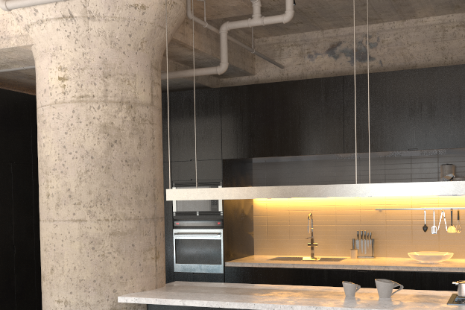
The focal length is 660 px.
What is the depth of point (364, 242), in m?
8.017
